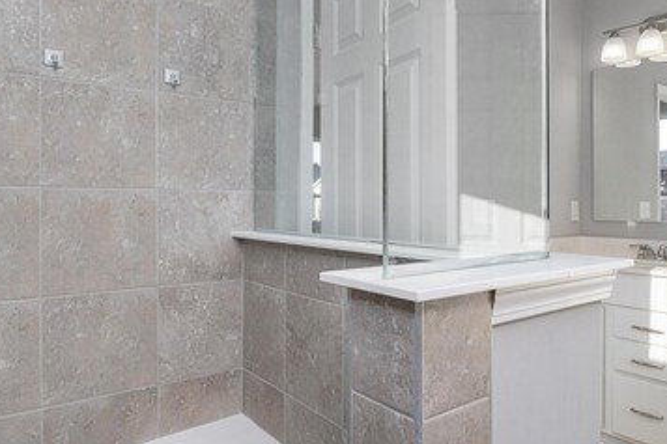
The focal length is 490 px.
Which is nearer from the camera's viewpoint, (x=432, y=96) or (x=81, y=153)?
(x=432, y=96)

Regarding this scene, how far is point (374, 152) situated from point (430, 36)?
42 cm

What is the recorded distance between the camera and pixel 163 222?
1.65 meters

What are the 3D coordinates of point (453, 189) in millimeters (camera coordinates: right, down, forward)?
(261, -72, 1028)

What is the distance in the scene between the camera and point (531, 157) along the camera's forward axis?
104 cm

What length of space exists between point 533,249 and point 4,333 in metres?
1.40

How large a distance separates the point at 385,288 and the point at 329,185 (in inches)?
37.9

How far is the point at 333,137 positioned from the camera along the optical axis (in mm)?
1603

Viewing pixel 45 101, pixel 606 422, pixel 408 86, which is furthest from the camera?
pixel 606 422

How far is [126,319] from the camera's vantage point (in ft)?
5.23

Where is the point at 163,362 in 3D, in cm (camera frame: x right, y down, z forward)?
(-55, 46, 167)

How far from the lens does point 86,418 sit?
1.53 metres

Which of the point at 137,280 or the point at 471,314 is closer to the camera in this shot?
the point at 471,314

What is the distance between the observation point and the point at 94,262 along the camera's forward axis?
1.54 meters

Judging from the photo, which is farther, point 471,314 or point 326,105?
point 326,105

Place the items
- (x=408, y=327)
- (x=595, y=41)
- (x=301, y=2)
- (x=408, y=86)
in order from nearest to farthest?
1. (x=408, y=327)
2. (x=408, y=86)
3. (x=301, y=2)
4. (x=595, y=41)

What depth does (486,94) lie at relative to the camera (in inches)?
40.7

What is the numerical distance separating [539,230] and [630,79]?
2227 mm

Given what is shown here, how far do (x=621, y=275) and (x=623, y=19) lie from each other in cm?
155

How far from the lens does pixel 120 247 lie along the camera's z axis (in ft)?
5.17

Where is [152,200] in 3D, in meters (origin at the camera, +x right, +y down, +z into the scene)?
(-0.58, -0.07, 1.63)

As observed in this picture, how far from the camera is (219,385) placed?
1794 millimetres

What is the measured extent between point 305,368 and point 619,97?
2.43 metres
